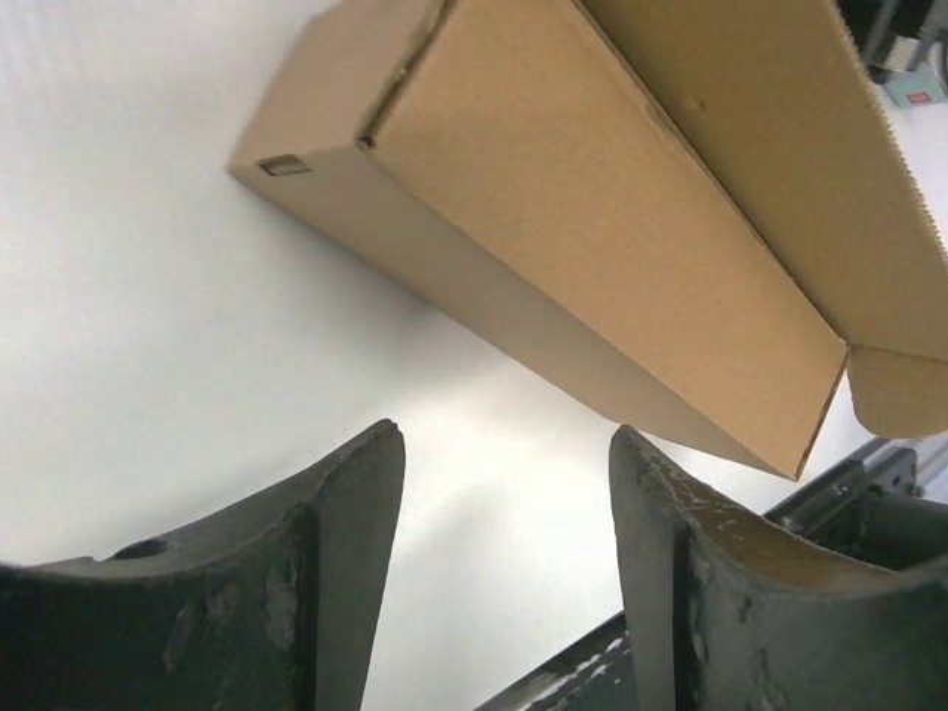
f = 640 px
the box seen at [464, 137] depth along approach from the gripper tips (cm) = 2.4
the box seen at [464, 137] side-to-side offset relative to the gripper (cm) = 0.6 to the left
